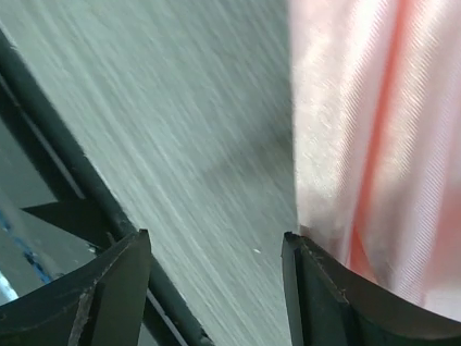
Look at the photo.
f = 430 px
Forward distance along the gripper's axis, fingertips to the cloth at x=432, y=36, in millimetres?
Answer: 18
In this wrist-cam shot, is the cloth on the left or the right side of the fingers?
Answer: right
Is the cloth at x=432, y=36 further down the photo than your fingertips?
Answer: no
